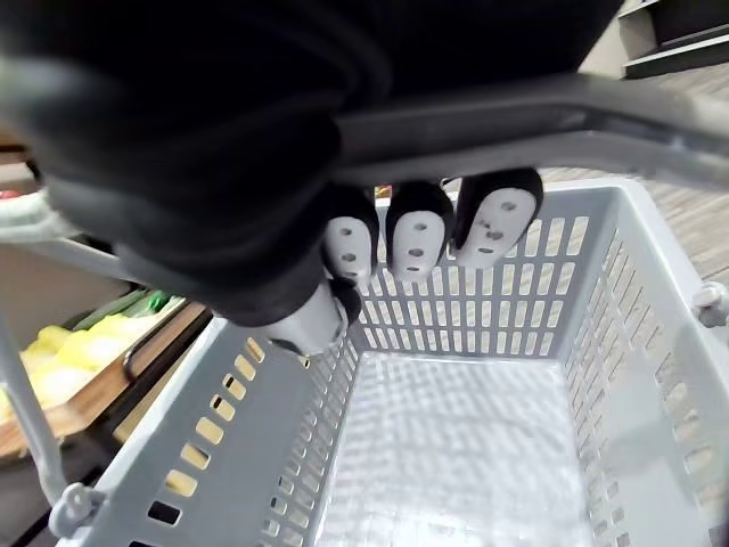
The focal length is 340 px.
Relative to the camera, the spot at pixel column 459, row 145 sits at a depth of 65 millimeters.
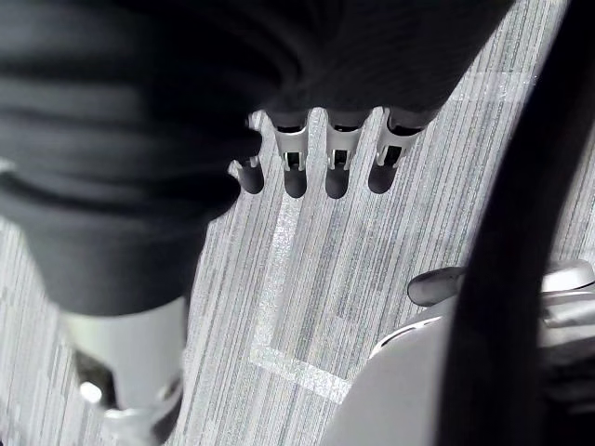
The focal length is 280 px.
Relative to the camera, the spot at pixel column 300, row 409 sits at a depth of 620 millimeters.
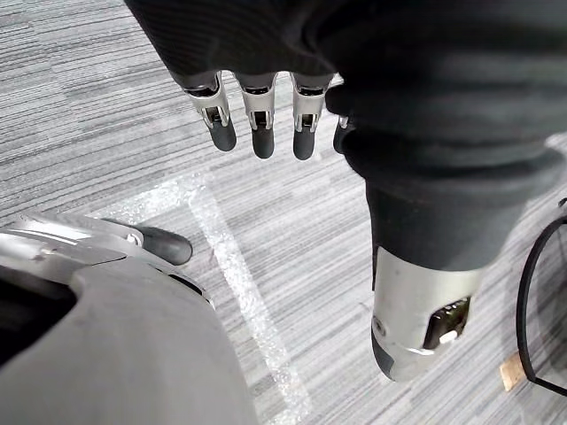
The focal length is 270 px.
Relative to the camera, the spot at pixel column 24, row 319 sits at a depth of 124 millimeters.
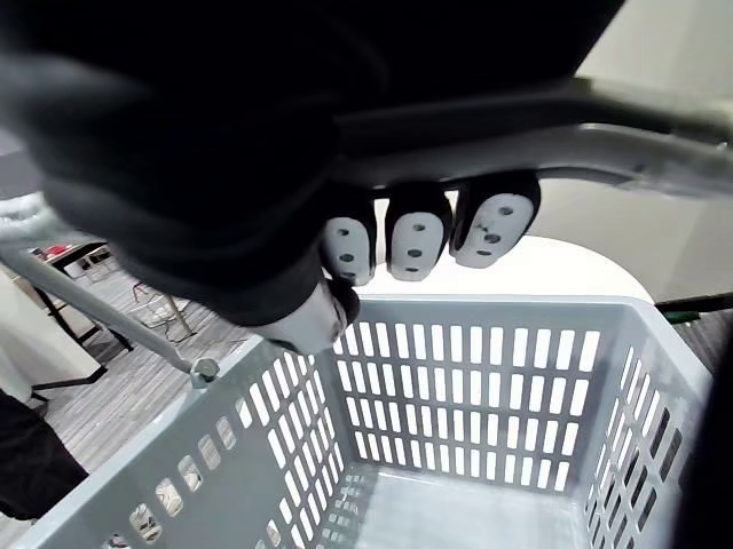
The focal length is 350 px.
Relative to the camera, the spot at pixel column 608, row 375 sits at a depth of 214 millimeters.
